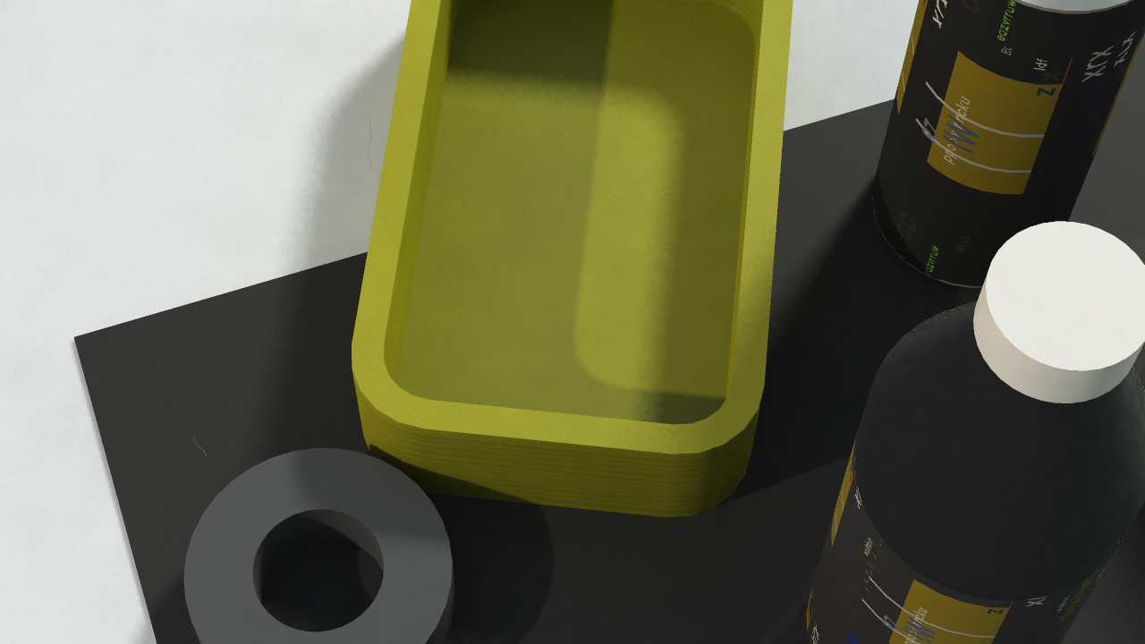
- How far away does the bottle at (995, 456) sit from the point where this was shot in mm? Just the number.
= 413
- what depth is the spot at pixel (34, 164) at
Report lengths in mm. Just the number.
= 620
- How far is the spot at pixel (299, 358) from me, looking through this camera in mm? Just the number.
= 592
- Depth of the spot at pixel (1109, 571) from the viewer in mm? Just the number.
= 566
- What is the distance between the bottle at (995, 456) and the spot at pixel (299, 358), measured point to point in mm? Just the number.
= 234
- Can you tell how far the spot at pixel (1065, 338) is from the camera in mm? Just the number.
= 388
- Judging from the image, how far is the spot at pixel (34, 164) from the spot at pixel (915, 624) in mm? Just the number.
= 290
